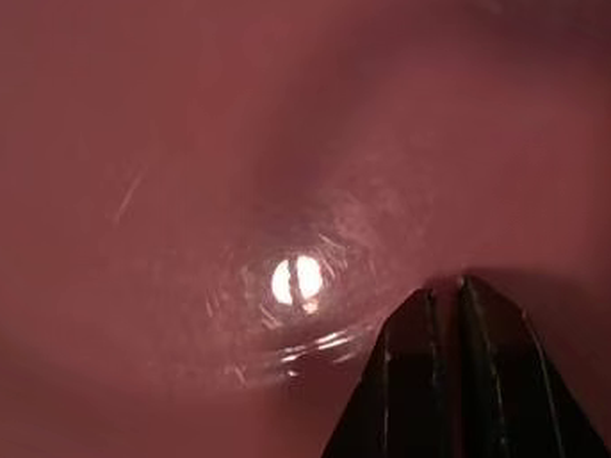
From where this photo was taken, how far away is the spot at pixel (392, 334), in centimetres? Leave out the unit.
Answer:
9.0
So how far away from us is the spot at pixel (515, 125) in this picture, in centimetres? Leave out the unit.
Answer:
10.5
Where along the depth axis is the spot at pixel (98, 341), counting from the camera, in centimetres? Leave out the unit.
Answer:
12.4
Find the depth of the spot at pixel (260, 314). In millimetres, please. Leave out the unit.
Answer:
118
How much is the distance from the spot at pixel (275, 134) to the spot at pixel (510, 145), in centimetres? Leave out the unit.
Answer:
3.5
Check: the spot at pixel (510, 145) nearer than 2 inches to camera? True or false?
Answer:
false
